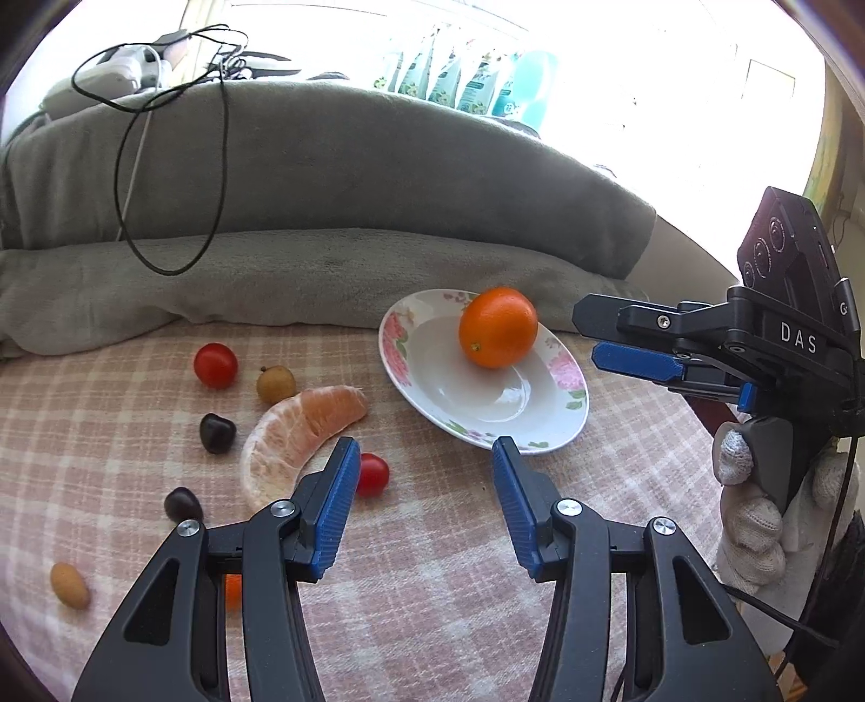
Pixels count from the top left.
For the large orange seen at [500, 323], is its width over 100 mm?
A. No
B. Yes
A

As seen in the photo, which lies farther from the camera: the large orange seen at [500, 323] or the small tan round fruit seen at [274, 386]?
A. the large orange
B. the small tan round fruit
A

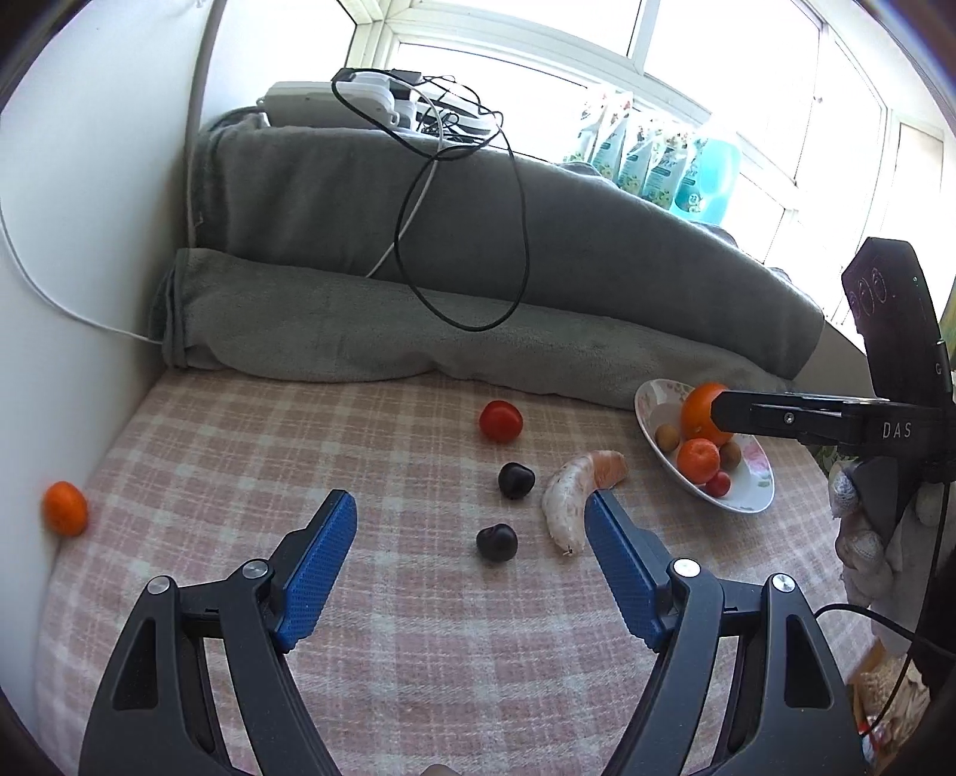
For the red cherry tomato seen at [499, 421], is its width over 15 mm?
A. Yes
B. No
A

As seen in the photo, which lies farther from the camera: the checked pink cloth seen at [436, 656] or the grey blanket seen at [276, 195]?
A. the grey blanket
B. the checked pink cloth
A

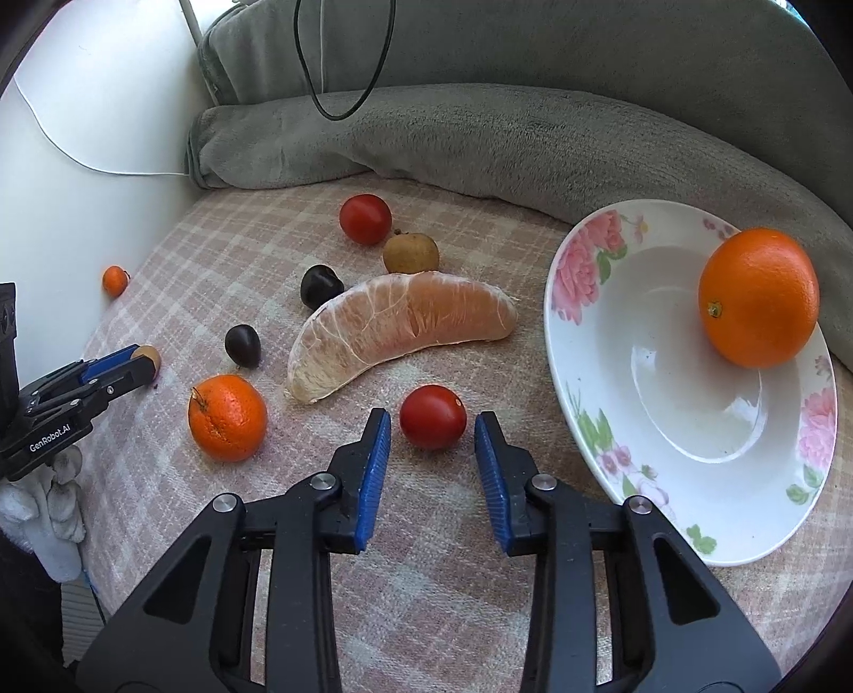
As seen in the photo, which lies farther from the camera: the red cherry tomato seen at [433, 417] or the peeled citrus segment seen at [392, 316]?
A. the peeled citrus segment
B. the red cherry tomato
A

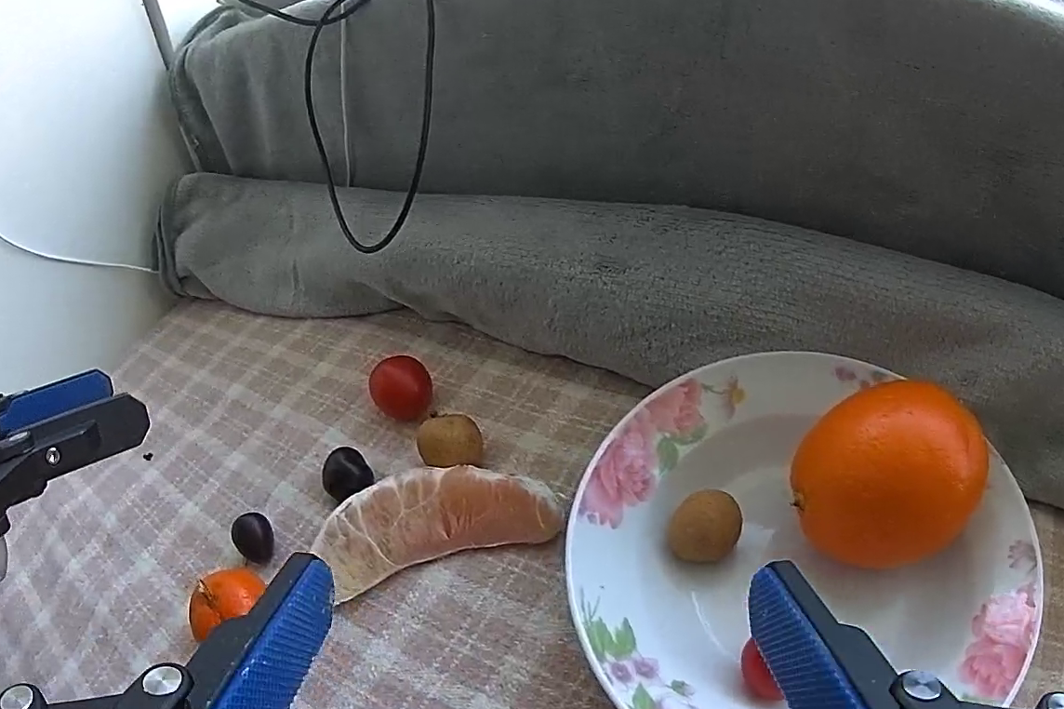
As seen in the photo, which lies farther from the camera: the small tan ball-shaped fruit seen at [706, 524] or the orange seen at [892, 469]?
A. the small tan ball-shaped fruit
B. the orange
A

